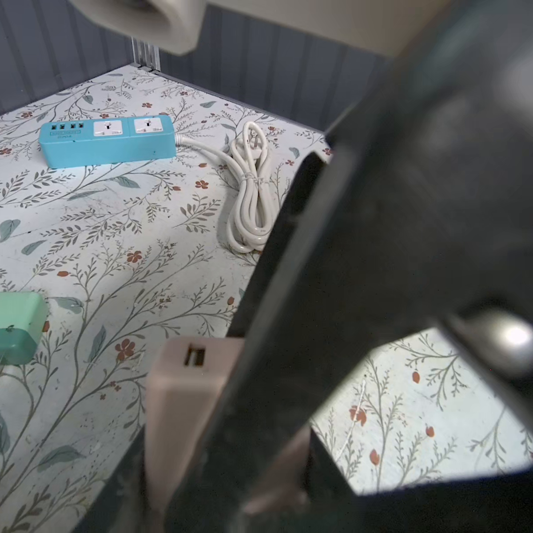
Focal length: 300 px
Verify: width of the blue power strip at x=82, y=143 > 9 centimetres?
no
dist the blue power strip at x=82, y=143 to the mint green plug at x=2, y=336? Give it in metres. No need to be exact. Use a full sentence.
The Euclidean distance from the blue power strip at x=82, y=143 to the mint green plug at x=2, y=336 measures 0.24 metres.
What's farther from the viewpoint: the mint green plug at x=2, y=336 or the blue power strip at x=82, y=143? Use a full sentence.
Of the mint green plug at x=2, y=336 and the blue power strip at x=82, y=143, the one farther from the camera is the blue power strip.
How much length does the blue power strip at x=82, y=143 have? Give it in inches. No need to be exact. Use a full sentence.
Physically, the blue power strip at x=82, y=143 is about 6 inches in length.
